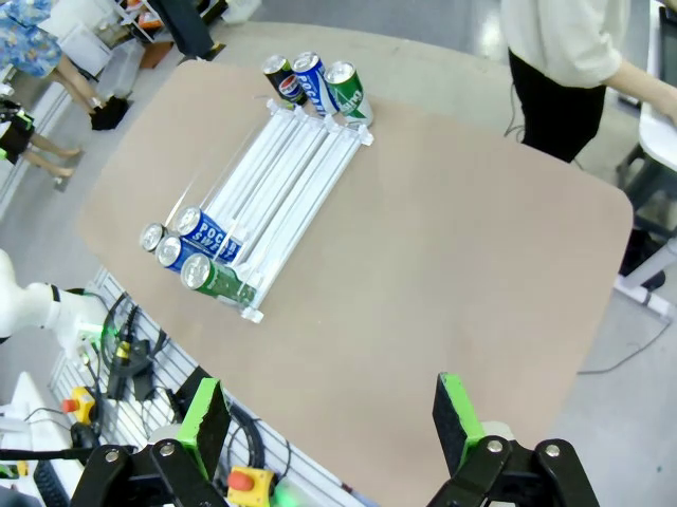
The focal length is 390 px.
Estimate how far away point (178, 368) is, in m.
0.822
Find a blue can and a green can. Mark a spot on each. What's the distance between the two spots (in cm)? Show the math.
Blue can: at (172, 250), depth ≈ 54.0 cm
Green can: at (205, 277), depth ≈ 50.8 cm
Offset in the image plane ≈ 7.6 cm
Depth offset = 54.0 - 50.8 = 3.2 cm
Total distance = √(offset in the image plane² + depth offset²) = √(7.6² + 3.2²) = 8.2 cm
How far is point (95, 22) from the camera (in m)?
2.869
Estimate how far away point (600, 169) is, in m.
1.366
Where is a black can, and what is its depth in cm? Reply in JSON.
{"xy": [276, 68], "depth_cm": 64.2}
